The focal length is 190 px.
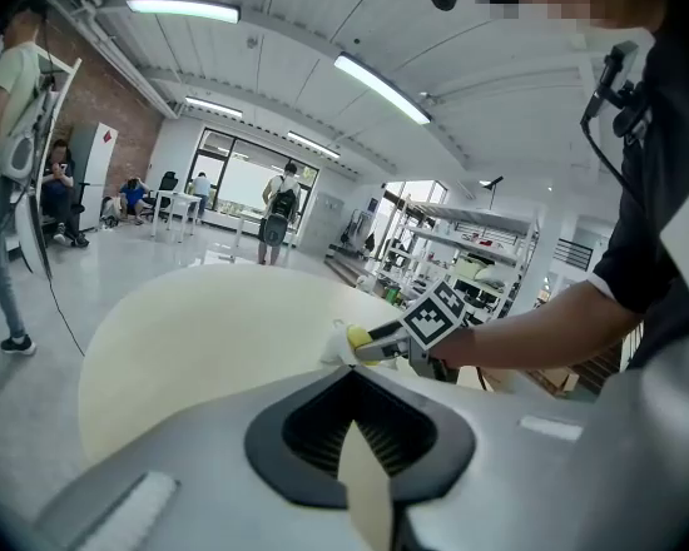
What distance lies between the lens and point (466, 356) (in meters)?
0.246

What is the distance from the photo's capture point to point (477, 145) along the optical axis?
2.080 metres

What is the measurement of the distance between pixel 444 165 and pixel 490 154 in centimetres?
97.1

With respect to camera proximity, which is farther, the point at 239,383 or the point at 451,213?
the point at 451,213

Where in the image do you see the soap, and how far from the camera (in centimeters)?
[357, 333], 38.6 centimeters

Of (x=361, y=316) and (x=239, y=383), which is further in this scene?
(x=361, y=316)

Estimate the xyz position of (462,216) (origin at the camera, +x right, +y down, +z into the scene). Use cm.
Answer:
(169.9, -85.8, 239.8)

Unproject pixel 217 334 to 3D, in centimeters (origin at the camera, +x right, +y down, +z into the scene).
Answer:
(-24.8, 11.6, 32.2)

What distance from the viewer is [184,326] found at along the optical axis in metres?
0.298

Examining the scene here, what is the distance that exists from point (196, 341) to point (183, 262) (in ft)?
8.895

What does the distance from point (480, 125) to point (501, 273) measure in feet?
6.109

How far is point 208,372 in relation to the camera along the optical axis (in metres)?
0.239

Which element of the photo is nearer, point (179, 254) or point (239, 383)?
point (239, 383)

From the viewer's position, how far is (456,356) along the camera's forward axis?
25.6 centimetres

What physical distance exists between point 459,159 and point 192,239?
484.0 centimetres

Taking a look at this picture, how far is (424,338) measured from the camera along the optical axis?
26.4 centimetres

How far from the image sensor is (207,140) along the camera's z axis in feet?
12.330

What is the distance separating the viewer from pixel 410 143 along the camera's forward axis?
285.8 centimetres
